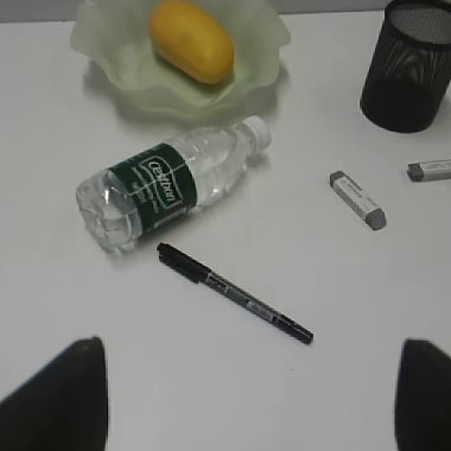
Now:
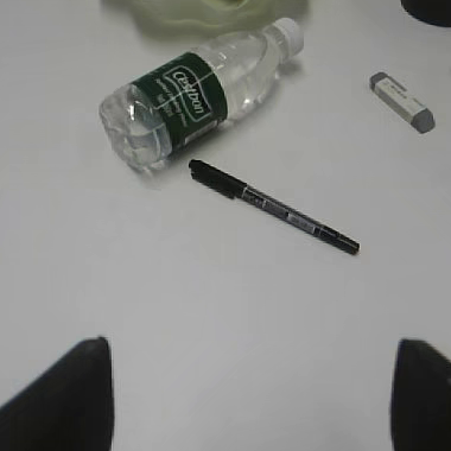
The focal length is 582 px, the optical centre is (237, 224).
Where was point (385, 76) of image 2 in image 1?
[343, 175]
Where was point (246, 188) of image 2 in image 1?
[210, 273]
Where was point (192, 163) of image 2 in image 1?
[161, 246]
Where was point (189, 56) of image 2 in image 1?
[164, 147]
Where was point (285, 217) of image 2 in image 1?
[245, 304]
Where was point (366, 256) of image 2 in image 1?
[318, 346]
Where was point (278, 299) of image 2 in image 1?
[234, 385]
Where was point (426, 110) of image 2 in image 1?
[379, 210]
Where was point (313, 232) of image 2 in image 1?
[271, 320]
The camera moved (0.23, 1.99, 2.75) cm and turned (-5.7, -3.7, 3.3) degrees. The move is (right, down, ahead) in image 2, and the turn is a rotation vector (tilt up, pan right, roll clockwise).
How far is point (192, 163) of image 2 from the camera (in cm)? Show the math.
Match in image 1: (161, 246)
Lens distortion: small
Without the rotation = (161, 246) rotated by (5.7, 3.7, -3.3) degrees = (199, 191)
Disparity in y = 191 - 163 = 28 px
Pixels from centre = 191 - 224 = -33 px
Depth = (focal length * move down - pixels from centre * move ahead) / disparity = (582 * 1.99 - (-33) * 2.75) / 28 = (1158.18 - (-90.75)) / 28 = 1248.93 / 28 = 44.6 cm
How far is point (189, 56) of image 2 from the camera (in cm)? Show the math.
Match in image 1: (164, 147)
Lens distortion: small
Without the rotation = (164, 147) rotated by (5.7, 3.7, -3.3) degrees = (195, 91)
Disparity in y = 91 - 56 = 35 px
Pixels from centre = 91 - 224 = -133 px
Depth = (focal length * move down - pixels from centre * move ahead) / disparity = (582 * 1.99 - (-133) * 2.75) / 35 = (1158.18 - (-365.75)) / 35 = 1523.93 / 35 = 43.5 cm
